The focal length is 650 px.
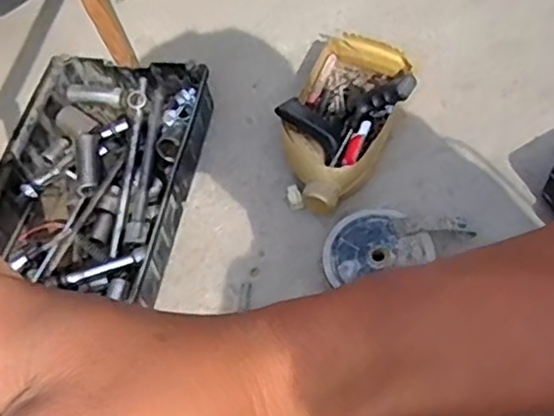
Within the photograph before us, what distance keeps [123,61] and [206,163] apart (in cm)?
17.0

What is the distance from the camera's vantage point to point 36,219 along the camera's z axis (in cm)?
86.0

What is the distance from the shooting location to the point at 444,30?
3.206 feet

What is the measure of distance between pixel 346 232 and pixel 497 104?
31.3cm

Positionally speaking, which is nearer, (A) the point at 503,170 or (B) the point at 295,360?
(B) the point at 295,360

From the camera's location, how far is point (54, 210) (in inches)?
33.75

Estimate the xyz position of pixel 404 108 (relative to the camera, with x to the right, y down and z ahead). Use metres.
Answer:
(0.179, -0.140, 0.900)

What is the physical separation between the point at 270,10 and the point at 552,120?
1.511 ft

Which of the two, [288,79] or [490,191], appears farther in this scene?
[288,79]

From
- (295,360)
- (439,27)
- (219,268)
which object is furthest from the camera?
(439,27)

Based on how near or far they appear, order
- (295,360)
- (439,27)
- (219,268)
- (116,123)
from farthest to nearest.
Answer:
(439,27)
(116,123)
(219,268)
(295,360)

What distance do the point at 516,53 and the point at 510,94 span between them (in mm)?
77

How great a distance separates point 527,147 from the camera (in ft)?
2.753

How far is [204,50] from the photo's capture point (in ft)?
3.261

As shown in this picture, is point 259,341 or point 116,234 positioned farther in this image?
point 116,234

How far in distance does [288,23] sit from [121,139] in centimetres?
32.2

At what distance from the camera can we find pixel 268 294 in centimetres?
77.3

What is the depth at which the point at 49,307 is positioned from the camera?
0.584 feet

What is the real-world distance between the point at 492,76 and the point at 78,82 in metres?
0.584

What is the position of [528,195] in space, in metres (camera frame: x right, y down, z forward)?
(0.324, -0.016, 0.810)

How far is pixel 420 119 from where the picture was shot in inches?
35.10

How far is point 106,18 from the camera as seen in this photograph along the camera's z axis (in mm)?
806

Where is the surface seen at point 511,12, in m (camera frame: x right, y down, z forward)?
(0.363, -0.303, 0.982)
